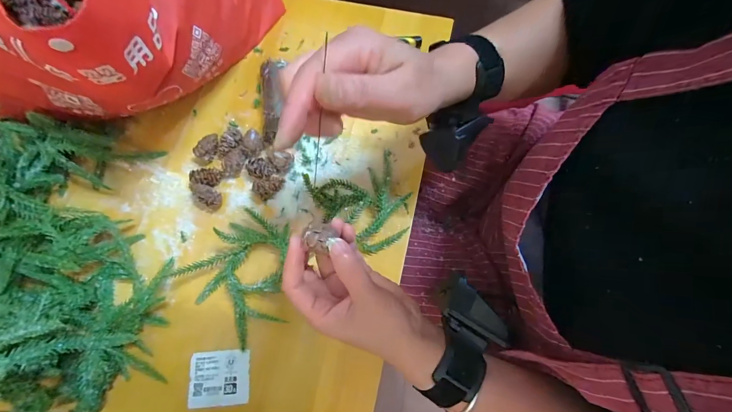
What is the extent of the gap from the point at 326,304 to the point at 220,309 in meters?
0.15

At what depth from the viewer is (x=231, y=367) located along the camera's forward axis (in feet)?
1.03

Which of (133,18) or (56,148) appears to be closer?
(133,18)

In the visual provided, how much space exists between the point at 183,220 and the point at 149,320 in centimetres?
10.8

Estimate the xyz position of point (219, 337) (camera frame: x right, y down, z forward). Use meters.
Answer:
(-0.149, 0.133, 0.323)

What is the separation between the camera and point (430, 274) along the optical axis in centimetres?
37.9

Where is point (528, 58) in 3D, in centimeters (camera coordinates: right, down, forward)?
(14.4, -13.1, 28.2)

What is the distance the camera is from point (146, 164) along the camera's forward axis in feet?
1.26

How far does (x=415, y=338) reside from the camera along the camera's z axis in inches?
9.56

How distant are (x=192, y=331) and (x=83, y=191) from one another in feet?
0.72

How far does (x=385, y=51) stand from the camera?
0.18m

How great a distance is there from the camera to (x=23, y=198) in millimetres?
314

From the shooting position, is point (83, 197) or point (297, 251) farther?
point (83, 197)

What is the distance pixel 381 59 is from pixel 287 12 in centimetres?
35.1

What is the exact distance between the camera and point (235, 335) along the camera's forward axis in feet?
1.06

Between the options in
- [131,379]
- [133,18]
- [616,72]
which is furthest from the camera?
[131,379]

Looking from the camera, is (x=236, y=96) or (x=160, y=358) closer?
(x=160, y=358)

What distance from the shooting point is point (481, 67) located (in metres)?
0.24

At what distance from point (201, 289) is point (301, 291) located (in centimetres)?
16.2

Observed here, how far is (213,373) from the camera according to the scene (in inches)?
12.37

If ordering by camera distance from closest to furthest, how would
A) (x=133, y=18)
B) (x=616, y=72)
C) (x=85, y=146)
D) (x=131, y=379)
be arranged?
(x=616, y=72), (x=133, y=18), (x=131, y=379), (x=85, y=146)

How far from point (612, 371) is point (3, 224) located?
1.653 feet

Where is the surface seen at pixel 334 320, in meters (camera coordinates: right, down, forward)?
(-0.023, 0.085, 0.235)
